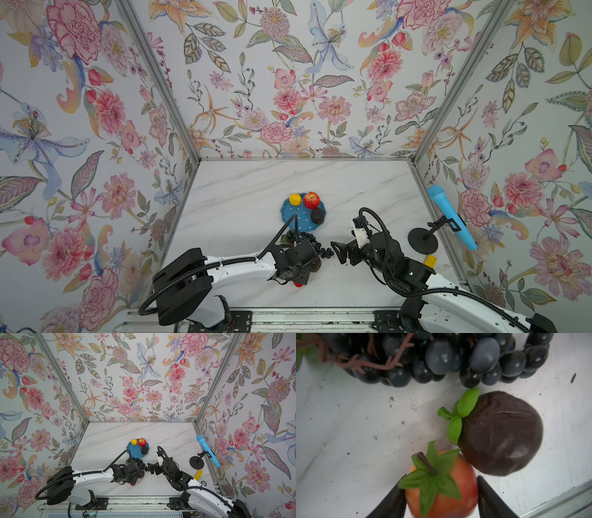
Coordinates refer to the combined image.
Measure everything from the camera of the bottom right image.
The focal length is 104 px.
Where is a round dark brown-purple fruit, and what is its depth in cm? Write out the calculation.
Location: (500, 435)
Edges: (474, 467), (525, 401)
Size in the image = √((525 − 474)² + (467 − 401)²) = 83 px
True size ≈ 5.1 cm
Distance from the camera = focal length × true size / size in the image = 104 × 5.1 / 83 = 6.4 cm
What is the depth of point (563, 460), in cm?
13.9
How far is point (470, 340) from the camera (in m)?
0.060
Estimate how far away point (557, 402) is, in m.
0.125
